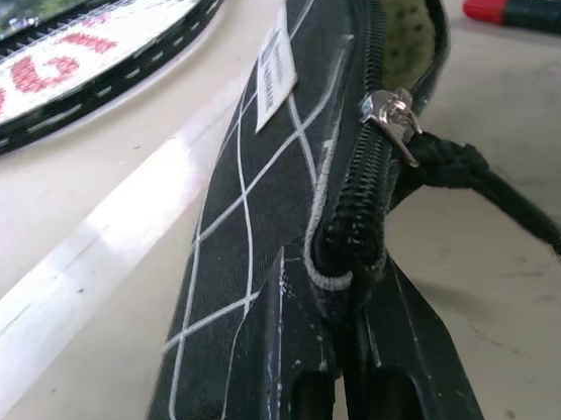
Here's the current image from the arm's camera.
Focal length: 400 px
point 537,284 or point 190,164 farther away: Point 190,164.
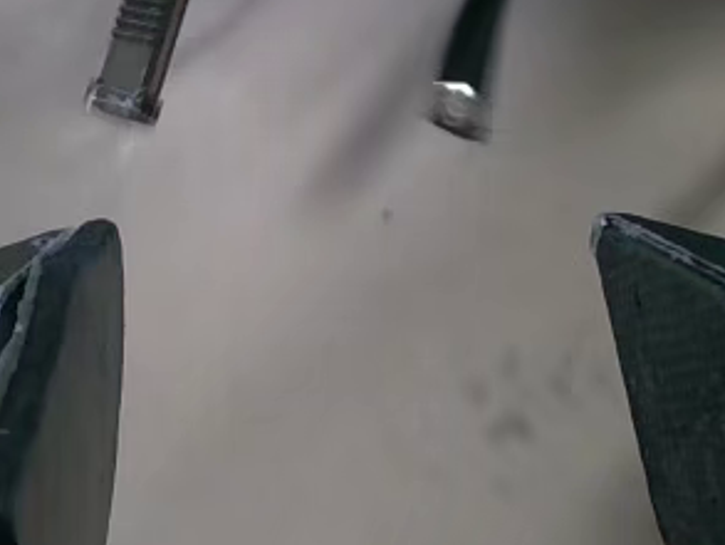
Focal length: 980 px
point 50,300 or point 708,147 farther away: Point 708,147.
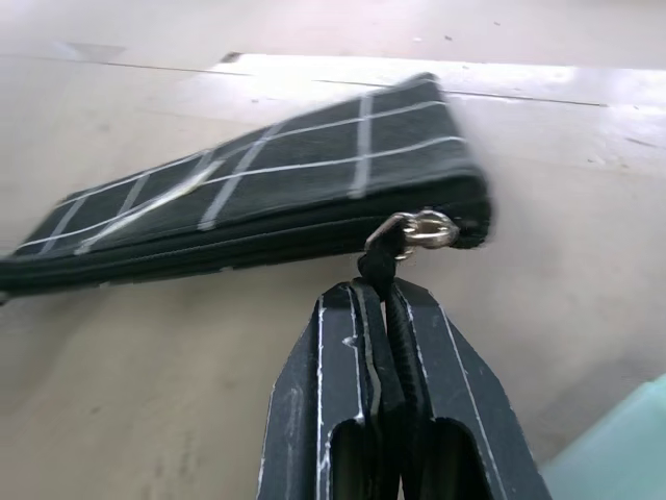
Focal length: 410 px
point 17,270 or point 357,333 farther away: Point 17,270.
